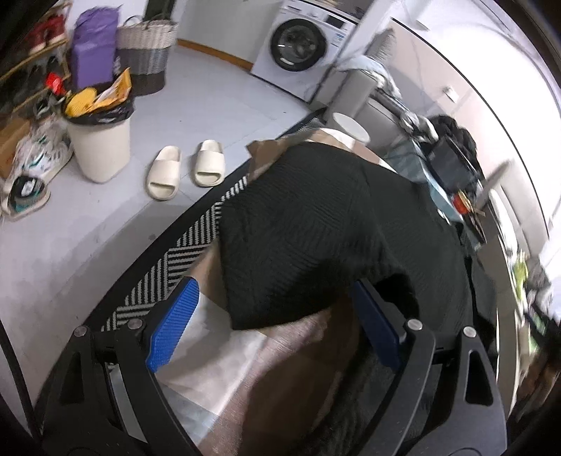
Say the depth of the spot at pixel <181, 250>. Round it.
0.60 m
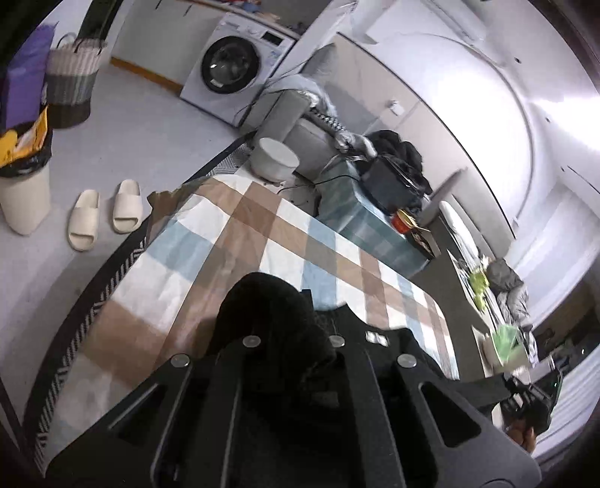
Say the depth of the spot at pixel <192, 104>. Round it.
1.79 m
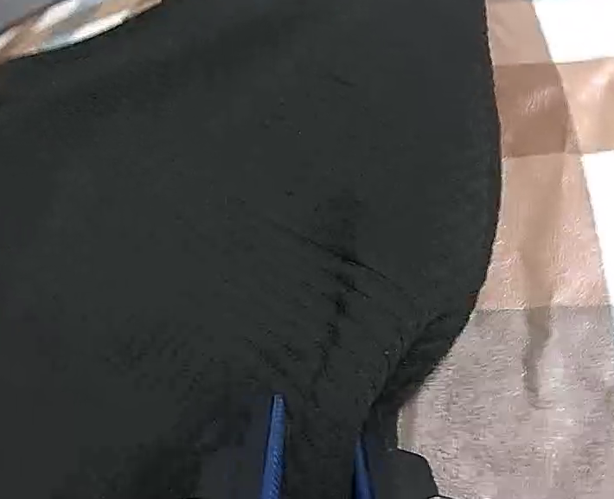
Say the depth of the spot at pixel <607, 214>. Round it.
0.18 m
